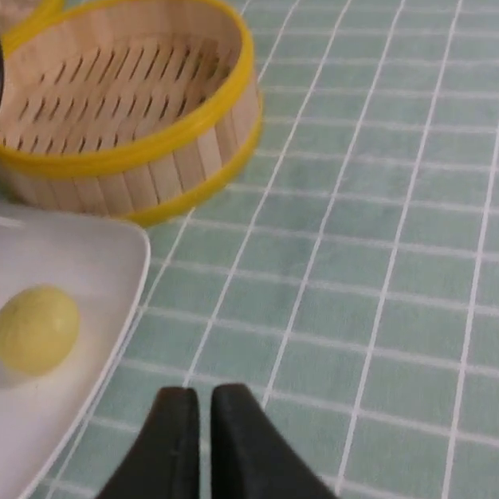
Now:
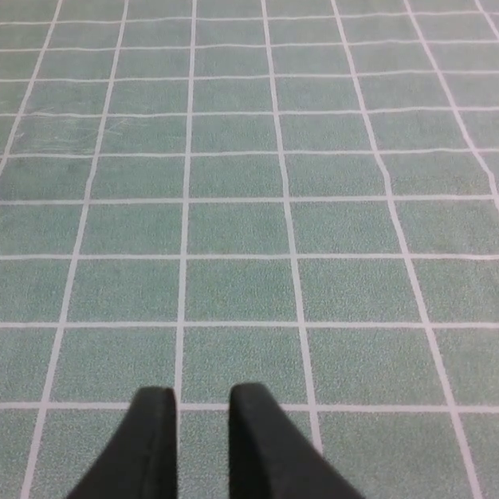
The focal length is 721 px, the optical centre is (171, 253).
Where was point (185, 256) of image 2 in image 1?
[473, 306]
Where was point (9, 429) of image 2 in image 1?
[332, 422]
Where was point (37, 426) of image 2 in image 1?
[351, 425]
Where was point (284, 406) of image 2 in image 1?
out of view
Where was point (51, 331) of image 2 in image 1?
[363, 352]
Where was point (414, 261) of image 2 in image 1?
out of view
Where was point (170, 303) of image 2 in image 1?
[456, 346]
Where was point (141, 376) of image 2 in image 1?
[428, 404]
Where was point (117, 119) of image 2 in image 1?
[427, 168]
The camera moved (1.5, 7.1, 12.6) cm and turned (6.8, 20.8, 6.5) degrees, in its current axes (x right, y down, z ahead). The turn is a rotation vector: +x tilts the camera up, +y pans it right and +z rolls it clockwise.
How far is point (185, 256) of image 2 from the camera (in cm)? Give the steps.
Same point in image 1: (473, 306)
Lens distortion: small
With the camera's turn undone = (473, 306) rotated by (-6.8, -20.8, -6.5) degrees = (206, 368)
Disparity in y = 368 − 256 = 112 px
Pixels from centre = 368 − 253 = 115 px
Depth = (focal length × move down − pixels from centre × move ahead) / disparity = (721 × 7.1 − 115 × 12.6) / 112 = (5119.1 − 1449) / 112 = 3670.1 / 112 = 32.8 cm
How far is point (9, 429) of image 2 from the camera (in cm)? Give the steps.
Same point in image 1: (332, 422)
Lens distortion: small
With the camera's turn undone = (332, 422) rotated by (-6.8, -20.8, -6.5) degrees = (92, 507)
Disparity in x = 92 − 9 = 83 px
Pixels from centre = 92 − 171 = -79 px
Depth = (focal length × move right − pixels from centre × move ahead) / disparity = (721 × 1.5 − (-79) × 12.6) / 83 = (1081.5 − (-995.4)) / 83 = 2076.9 / 83 = 25.0 cm
